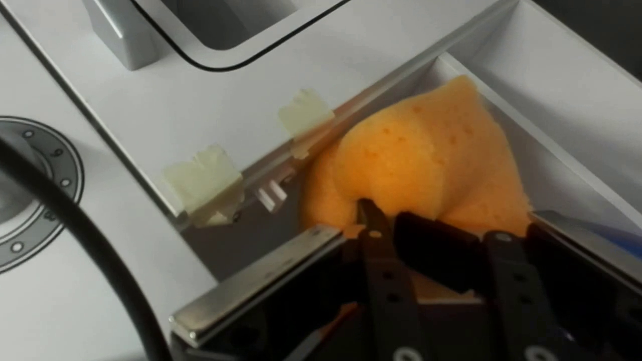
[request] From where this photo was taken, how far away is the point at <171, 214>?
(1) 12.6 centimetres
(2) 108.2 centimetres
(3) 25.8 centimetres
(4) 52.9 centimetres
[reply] 1
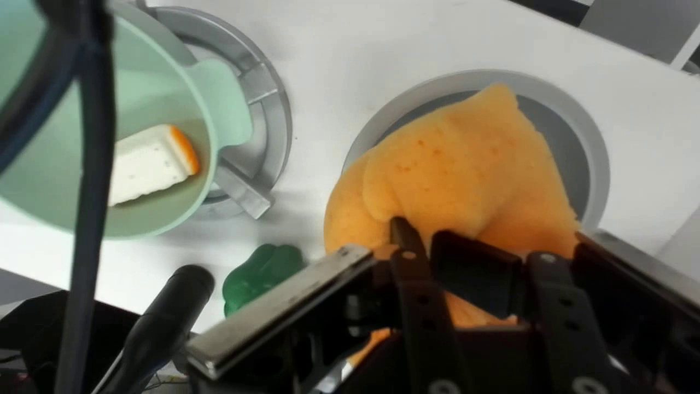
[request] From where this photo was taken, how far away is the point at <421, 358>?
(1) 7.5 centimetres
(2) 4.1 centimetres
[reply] 1
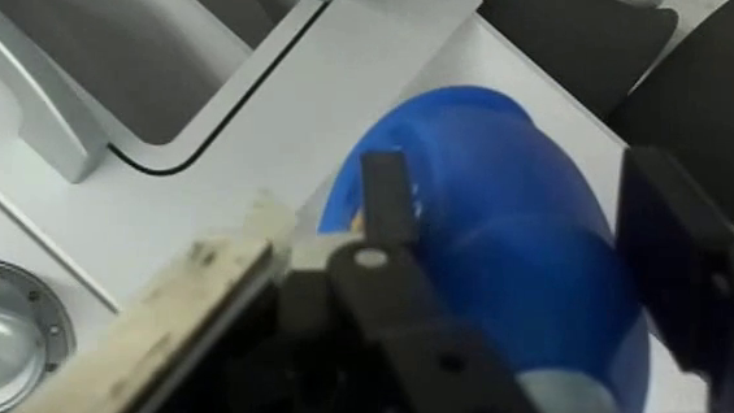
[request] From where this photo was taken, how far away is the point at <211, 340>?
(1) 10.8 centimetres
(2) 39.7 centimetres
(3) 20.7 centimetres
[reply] 1
